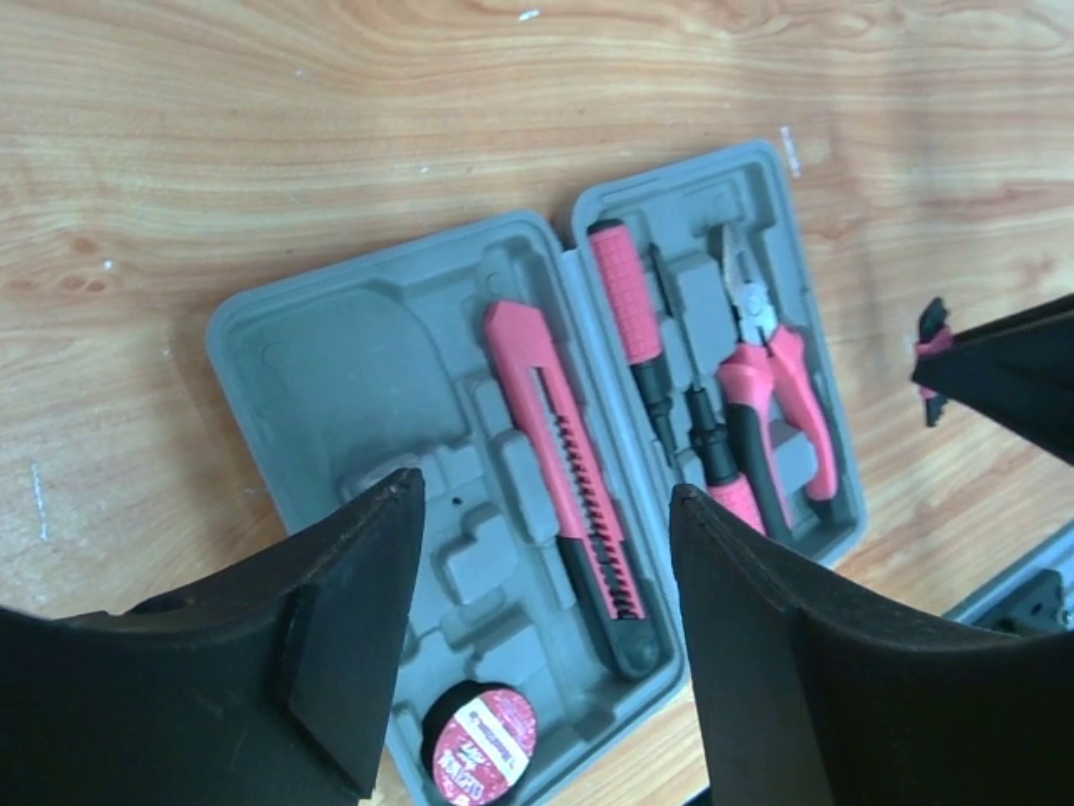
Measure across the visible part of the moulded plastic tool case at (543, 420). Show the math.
Real span ≈ 20.2 cm
Opposite edges: (484, 220), (634, 725)
Apparent span = √((634 − 484)² + (725 − 220)²) = 527 px
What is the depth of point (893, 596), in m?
0.390
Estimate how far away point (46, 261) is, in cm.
17.9
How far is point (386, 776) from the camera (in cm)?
23.1
